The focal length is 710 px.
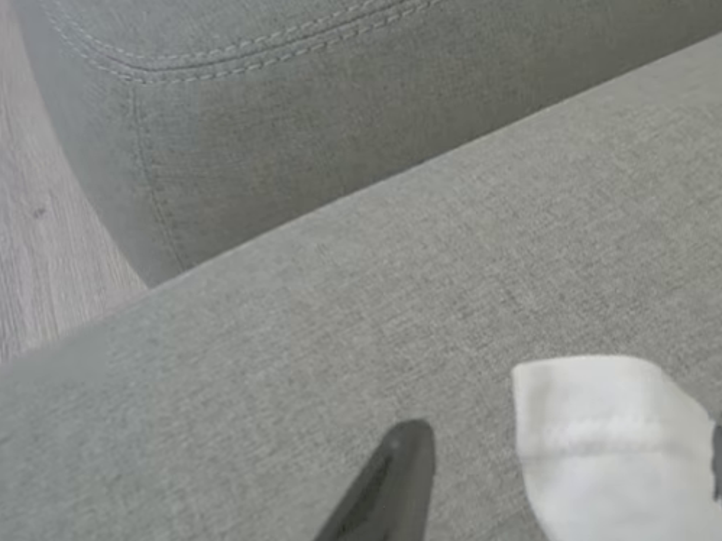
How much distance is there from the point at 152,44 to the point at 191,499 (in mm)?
217

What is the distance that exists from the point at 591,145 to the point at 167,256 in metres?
0.226

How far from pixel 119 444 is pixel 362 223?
0.076 metres

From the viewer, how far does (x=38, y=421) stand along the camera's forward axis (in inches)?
7.24

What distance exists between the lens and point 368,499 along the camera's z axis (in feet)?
0.283

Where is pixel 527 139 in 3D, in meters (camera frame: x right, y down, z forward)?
(0.045, -0.036, 0.193)

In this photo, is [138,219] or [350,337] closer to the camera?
[350,337]

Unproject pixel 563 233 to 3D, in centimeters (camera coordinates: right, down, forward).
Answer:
(4.8, -1.0, 16.8)

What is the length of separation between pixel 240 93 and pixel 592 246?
0.635 ft

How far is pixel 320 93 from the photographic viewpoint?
1.034 ft

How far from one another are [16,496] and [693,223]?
16.3 centimetres

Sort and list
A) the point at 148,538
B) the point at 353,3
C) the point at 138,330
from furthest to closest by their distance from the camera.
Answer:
the point at 353,3, the point at 138,330, the point at 148,538

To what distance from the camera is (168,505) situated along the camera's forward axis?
158 millimetres

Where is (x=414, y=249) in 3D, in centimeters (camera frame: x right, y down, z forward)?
(1.3, -0.5, 18.0)

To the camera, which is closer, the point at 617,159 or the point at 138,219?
the point at 617,159

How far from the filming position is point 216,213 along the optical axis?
33.7 centimetres

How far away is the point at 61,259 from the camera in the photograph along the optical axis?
0.737 meters

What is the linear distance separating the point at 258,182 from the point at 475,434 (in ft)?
0.684

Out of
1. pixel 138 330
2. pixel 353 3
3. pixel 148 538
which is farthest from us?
pixel 353 3

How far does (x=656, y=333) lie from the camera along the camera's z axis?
5.69 inches

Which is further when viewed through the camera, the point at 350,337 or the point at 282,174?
the point at 282,174

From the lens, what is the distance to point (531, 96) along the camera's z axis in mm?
322

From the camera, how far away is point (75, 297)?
2.330 feet
